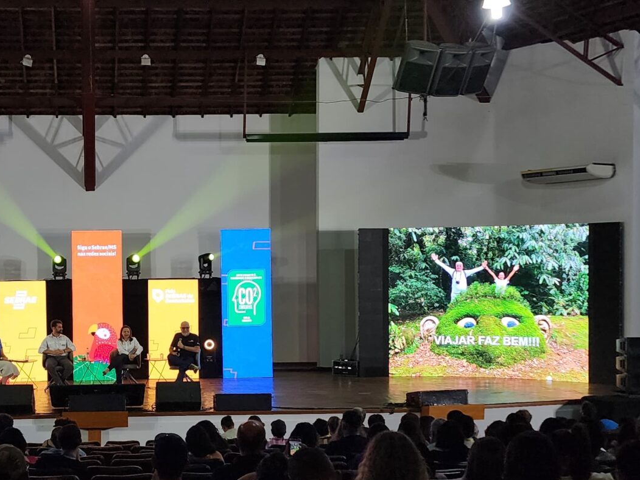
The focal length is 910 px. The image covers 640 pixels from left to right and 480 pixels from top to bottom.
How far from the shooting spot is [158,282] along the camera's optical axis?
16354 mm

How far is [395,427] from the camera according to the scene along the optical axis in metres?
12.3

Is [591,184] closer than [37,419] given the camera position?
No

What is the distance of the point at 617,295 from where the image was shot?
52.3ft

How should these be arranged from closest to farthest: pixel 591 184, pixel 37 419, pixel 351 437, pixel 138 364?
pixel 351 437
pixel 37 419
pixel 138 364
pixel 591 184

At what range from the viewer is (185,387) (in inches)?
481

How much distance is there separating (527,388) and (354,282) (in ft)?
13.4

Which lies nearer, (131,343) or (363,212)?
(131,343)

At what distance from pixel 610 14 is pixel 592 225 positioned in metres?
3.31

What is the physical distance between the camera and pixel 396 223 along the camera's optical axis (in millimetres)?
17272

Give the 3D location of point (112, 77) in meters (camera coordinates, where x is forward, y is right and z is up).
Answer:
(16.46, -3.76, 2.97)

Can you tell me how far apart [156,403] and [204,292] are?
16.2ft

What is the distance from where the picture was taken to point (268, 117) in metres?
18.0

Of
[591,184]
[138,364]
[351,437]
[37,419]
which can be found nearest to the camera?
[351,437]

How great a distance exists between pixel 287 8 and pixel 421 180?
4.09 m

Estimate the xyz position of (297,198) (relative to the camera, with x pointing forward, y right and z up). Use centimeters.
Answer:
(1802, -47, 79)

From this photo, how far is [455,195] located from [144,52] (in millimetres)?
6144

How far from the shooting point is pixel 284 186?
18.0 metres

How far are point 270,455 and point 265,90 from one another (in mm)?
13707

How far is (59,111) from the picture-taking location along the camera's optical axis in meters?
17.0

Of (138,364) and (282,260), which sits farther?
(282,260)

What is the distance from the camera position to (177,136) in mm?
17649

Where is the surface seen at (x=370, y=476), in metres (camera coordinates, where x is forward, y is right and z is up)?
(4.37, 0.23, -1.12)
